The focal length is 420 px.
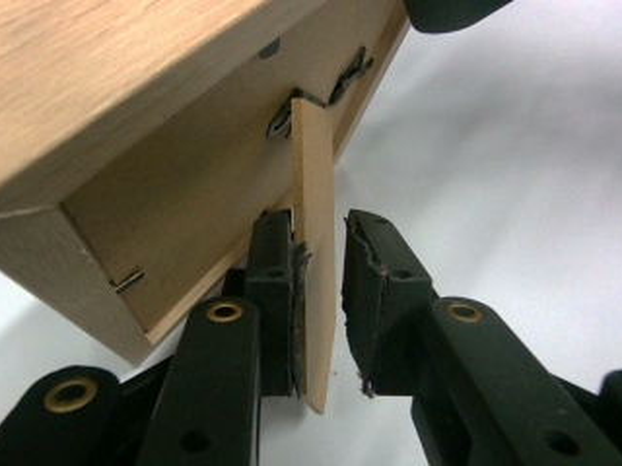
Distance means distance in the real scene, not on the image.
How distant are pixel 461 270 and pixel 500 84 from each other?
117mm

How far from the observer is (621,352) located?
15.7 cm

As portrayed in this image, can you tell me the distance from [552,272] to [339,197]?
0.09 m

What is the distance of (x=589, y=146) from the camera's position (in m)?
0.21

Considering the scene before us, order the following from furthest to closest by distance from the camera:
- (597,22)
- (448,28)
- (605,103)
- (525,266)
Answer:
(597,22) > (605,103) > (525,266) > (448,28)

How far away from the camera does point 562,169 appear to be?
0.656 feet

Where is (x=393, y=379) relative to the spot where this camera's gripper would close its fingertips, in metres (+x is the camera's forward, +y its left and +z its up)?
(-0.037, -0.014, -0.019)

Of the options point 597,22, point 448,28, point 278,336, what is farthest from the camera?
point 597,22

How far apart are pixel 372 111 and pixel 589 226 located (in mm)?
107

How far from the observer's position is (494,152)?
0.664 ft

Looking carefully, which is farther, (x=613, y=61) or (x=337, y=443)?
(x=613, y=61)

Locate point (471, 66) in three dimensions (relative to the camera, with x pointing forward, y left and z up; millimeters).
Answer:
(234, -86, 90)

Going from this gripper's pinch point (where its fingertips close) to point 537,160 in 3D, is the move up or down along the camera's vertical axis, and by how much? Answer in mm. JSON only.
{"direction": "up", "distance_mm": 41}

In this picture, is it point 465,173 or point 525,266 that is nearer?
point 525,266

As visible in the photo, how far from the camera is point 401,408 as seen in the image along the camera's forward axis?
0.461 ft

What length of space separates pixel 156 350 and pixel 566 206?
0.18 meters

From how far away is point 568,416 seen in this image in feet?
0.16

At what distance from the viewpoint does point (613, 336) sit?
160 millimetres

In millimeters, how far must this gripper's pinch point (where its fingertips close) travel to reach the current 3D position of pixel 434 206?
88

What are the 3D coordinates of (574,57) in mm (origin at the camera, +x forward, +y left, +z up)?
(244, -145, 98)

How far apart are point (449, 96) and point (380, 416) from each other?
0.16 meters

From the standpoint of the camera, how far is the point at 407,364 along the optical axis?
0.07 m

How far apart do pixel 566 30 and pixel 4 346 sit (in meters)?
0.32

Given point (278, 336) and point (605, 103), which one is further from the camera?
point (605, 103)

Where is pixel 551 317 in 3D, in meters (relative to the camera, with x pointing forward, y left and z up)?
(0.162, -0.088, -0.031)

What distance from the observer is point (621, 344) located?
0.519 feet

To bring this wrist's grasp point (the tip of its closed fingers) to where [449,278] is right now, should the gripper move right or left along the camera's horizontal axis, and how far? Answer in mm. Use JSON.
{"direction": "right", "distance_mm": 52}
